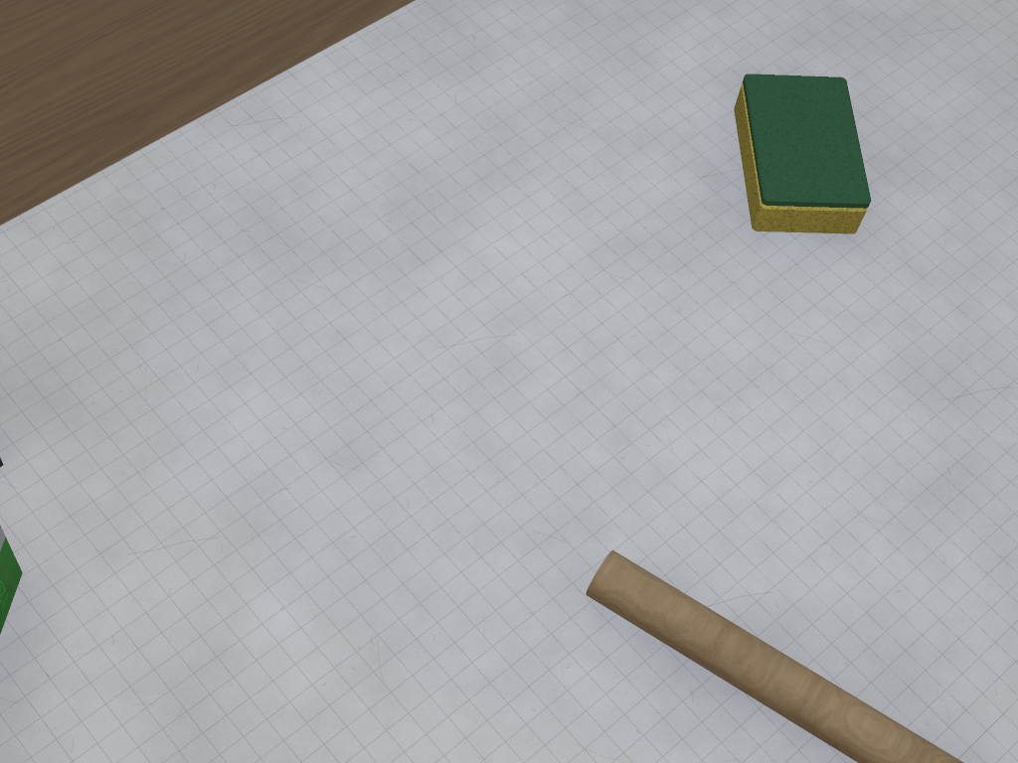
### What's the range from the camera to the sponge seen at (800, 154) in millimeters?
830mm or so.

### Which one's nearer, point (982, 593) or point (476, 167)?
Point (982, 593), I think.

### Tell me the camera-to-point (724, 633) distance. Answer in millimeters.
It's roughly 679mm from the lens.

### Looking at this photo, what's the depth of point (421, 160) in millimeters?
I'd say 843mm.

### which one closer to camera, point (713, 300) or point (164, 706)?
Point (164, 706), I think.

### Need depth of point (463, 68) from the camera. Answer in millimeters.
Roughly 883mm.

